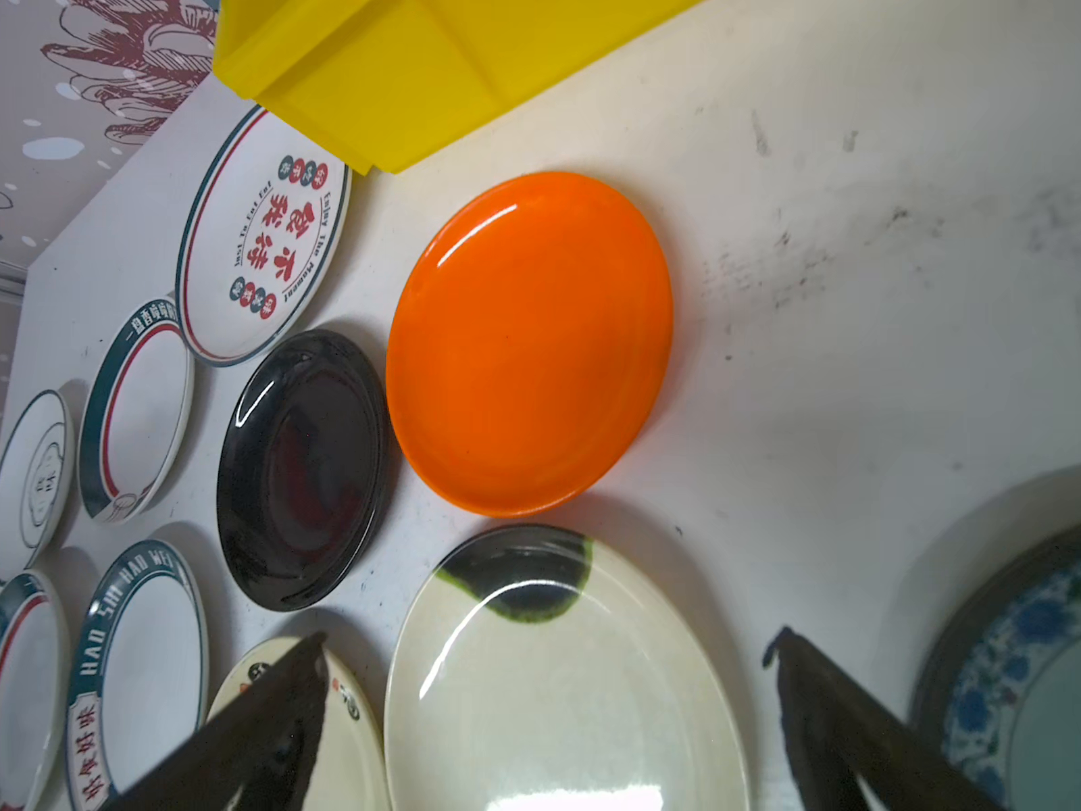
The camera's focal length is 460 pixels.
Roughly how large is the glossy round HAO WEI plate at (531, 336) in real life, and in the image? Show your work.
True span ≈ 15.1 cm
Opposite edges: (474, 511), (585, 177)
Span in the image = √((585 - 474)² + (511 - 177)²) = 352 px
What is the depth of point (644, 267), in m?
0.188
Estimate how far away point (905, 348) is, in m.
0.153
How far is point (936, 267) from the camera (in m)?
0.153
